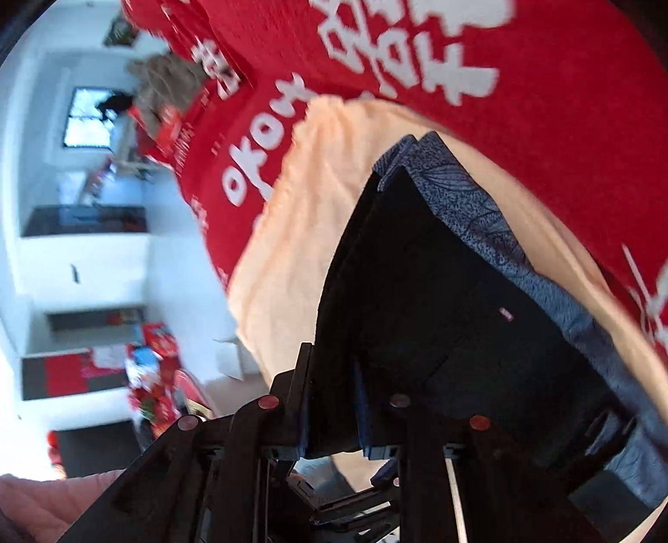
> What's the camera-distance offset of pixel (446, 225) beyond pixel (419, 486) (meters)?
0.156 metres.
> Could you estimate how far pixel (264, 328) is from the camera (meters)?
0.409 metres.
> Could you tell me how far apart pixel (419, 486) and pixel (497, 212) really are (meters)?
0.203 metres.
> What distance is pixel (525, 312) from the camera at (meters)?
0.173 metres.
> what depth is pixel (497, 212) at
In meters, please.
0.182 metres.
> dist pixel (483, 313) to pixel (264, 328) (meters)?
0.324 metres.
